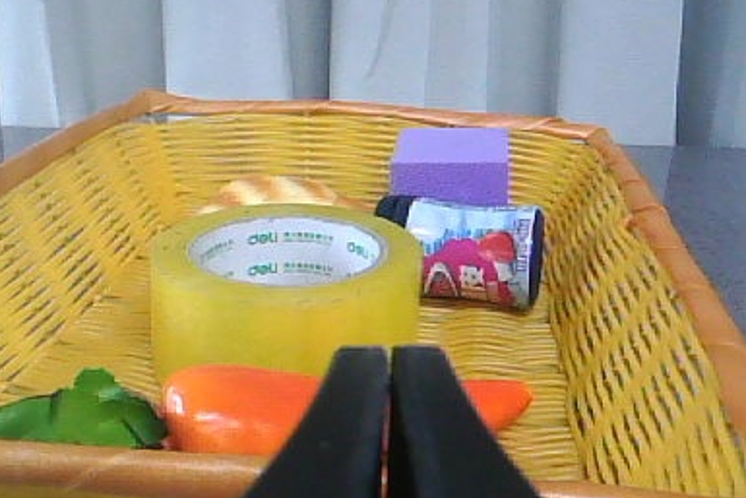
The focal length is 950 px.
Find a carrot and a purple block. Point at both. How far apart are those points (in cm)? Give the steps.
Carrot: at (223, 407), depth ≈ 27.5 cm
Purple block: at (456, 165), depth ≈ 46.9 cm
Offset in the image plane ≈ 10.9 cm
Depth offset = 46.9 − 27.5 = 19.4 cm
Distance = √(offset in the image plane² + depth offset²) = √(10.9² + 19.4²) = 22.3 cm
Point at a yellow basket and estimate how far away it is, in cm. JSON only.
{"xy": [653, 436], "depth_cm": 28.7}
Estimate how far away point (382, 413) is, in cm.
9.4
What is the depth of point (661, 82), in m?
0.736
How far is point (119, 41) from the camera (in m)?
0.778
